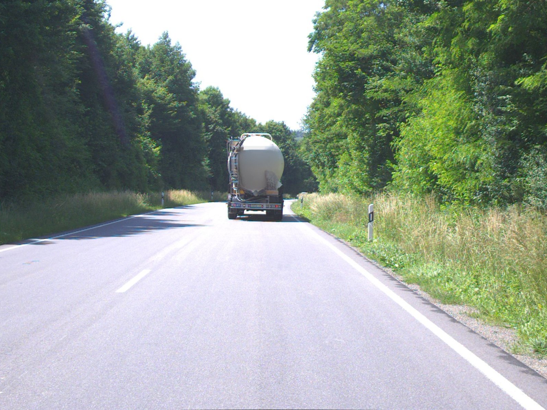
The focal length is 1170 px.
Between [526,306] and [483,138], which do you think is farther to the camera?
[483,138]

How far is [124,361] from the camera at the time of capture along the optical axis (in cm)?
1008

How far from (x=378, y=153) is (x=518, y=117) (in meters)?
38.5

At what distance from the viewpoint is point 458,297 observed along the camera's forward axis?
15641mm

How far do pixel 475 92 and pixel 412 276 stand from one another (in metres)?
16.0

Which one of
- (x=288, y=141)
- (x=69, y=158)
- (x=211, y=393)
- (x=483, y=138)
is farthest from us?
(x=69, y=158)

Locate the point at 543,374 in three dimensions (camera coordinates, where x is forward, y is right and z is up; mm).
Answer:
(9835, 2262, -1411)

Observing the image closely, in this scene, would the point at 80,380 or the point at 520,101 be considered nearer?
the point at 80,380

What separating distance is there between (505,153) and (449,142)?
6.27 m

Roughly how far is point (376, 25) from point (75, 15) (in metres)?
16.1

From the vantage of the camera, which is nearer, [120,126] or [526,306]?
[526,306]

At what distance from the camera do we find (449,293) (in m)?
16.6

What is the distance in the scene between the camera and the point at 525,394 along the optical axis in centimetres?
867

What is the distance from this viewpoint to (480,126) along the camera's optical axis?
3440cm

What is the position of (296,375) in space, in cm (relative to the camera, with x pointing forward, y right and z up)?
(953, 19, -138)

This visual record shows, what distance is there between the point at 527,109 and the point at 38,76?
29.2 m

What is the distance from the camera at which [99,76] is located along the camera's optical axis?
7981 centimetres

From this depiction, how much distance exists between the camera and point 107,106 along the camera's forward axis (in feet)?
258

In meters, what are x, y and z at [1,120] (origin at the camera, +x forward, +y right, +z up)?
(43.59, -10.11, 3.11)

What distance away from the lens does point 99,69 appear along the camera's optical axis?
7933 cm

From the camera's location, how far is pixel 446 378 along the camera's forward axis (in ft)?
30.6

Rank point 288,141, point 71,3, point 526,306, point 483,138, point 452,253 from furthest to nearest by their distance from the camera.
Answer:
point 288,141 > point 71,3 > point 483,138 > point 452,253 > point 526,306

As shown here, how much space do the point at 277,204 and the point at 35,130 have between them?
1083 cm
